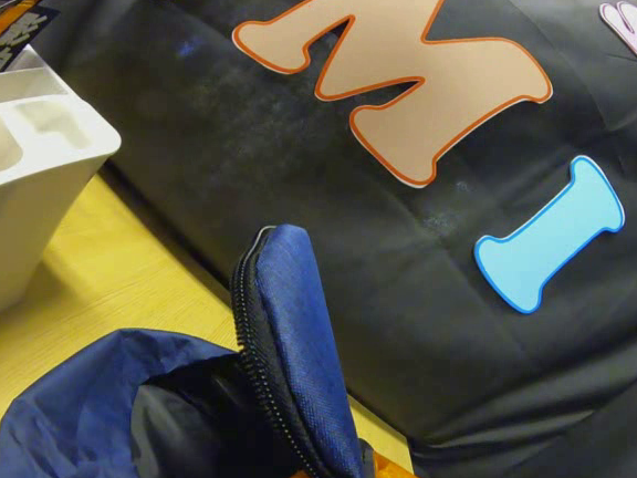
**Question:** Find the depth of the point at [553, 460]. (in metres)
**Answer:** 0.492 m

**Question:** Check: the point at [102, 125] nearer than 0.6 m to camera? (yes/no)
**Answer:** Yes

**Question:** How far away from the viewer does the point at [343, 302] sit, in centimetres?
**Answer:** 54.1 cm

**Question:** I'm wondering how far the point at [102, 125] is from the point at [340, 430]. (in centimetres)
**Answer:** 31.7 cm

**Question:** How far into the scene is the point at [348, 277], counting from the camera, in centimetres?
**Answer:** 52.8 cm

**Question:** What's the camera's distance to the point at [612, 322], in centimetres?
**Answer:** 48.2 cm

